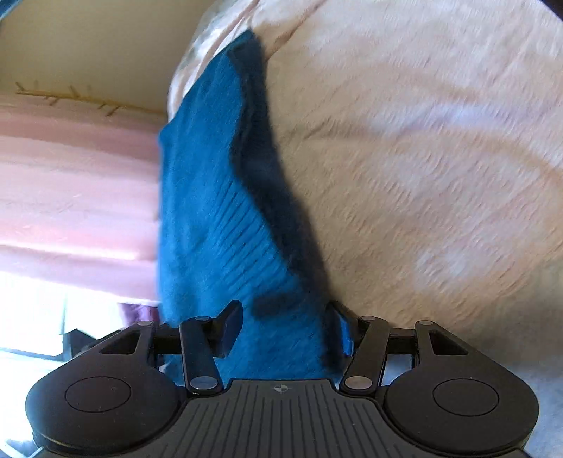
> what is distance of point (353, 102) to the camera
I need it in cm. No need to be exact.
That's 16 cm.
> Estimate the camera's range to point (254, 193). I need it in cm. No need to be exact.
Around 18 cm.
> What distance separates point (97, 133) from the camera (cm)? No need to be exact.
104 cm.
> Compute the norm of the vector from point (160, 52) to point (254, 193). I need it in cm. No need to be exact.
Approximately 149 cm.
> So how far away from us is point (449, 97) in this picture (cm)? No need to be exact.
The depth is 11 cm.
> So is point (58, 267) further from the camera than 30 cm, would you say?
yes
